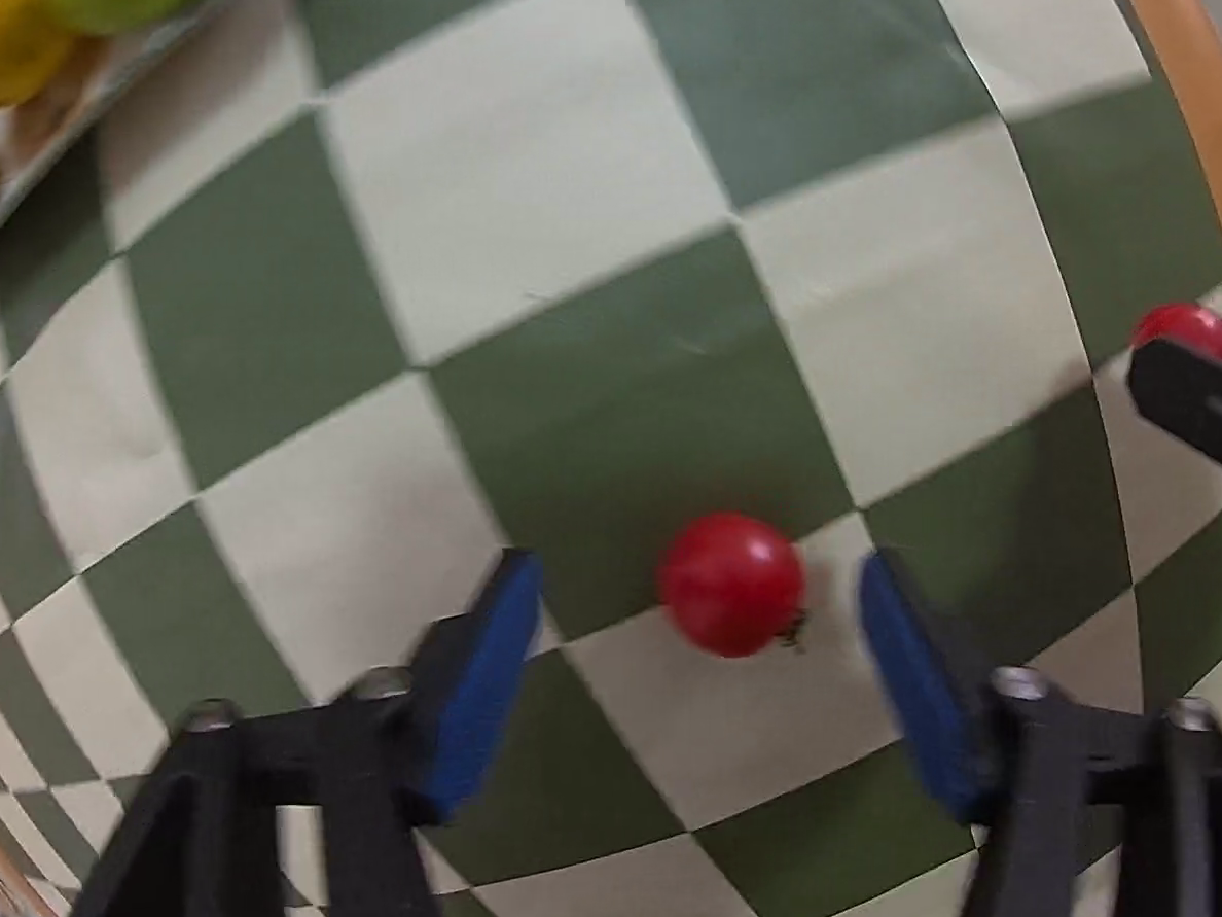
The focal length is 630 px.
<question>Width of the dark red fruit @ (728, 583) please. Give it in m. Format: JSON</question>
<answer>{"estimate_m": 0.031}</answer>
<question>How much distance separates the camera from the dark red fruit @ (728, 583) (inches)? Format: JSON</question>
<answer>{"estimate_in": 5.0}</answer>
